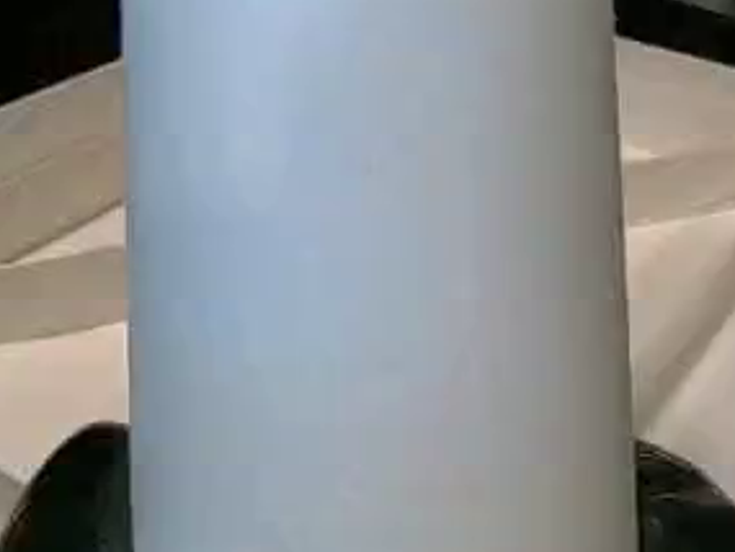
Estimate the distance from the camera to the spot at 279,336.
7.4cm.

How far away from the viewer does the spot at 284,537 sit?
7.3cm.

What distance is there between the spot at 220,548 and the spot at 315,189?
2.7cm.

Give an estimate of the distance between the spot at 401,357 and the spot at 550,91.
2.4cm.

Depth estimate for the spot at 408,457, please.
7.2cm.

What is the distance between the camera and the spot at 550,91?
8.1cm.

Estimate the true distance between the spot at 279,336 and the spot at 408,457.
1.3cm.

What's the camera's distance to the spot at 315,189?
7.5cm.

